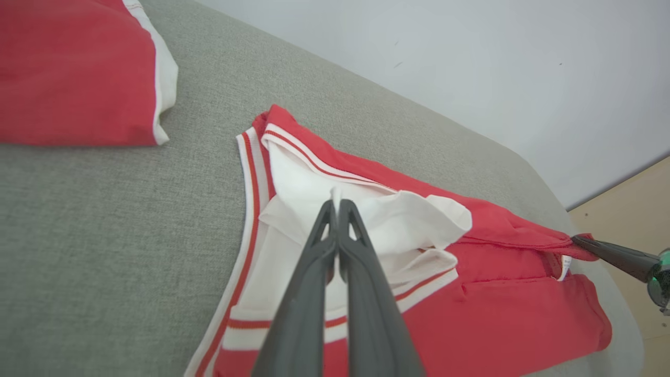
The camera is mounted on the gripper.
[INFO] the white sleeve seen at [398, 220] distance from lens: 0.161 metres
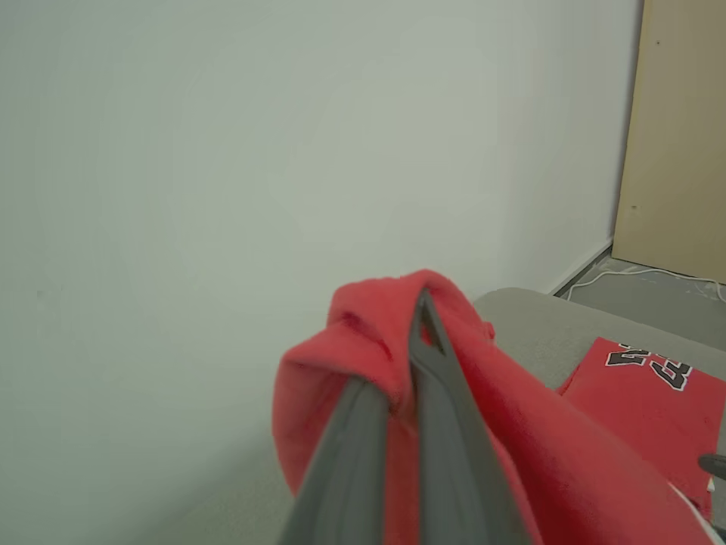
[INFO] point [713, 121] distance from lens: 0.902 metres
